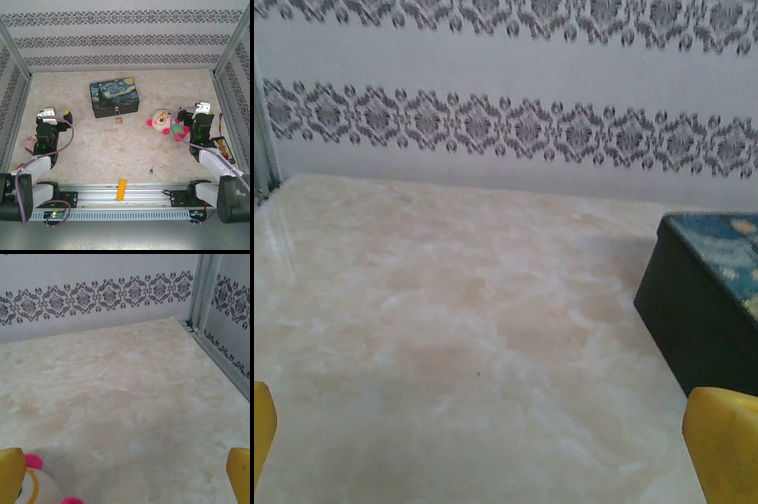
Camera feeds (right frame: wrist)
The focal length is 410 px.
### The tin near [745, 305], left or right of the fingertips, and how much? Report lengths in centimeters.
15.2 centimeters right

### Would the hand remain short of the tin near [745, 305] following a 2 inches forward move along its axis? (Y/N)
Y

